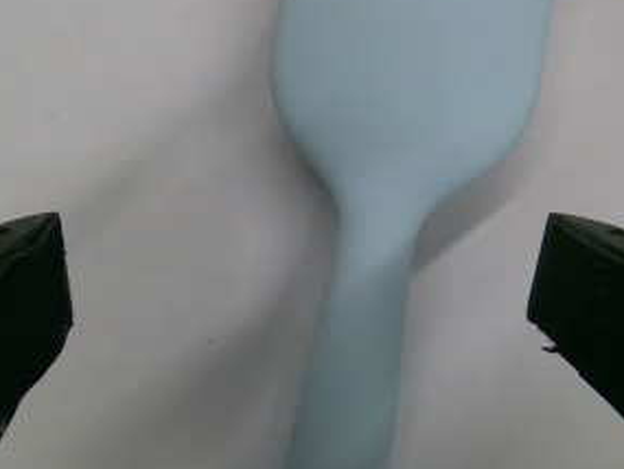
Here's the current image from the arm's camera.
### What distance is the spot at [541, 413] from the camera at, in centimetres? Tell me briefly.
The spot at [541, 413] sits 15.1 cm from the camera.

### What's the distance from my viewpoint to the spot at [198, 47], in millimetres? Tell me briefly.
The spot at [198, 47] is at a depth of 162 mm.

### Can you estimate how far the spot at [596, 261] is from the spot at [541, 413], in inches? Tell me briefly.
The spot at [541, 413] and the spot at [596, 261] sit about 3.5 in from each other.

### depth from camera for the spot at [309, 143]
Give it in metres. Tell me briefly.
Measured from the camera, the spot at [309, 143] is 0.128 m away.

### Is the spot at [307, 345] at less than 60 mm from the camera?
nope

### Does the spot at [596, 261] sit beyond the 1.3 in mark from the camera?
yep

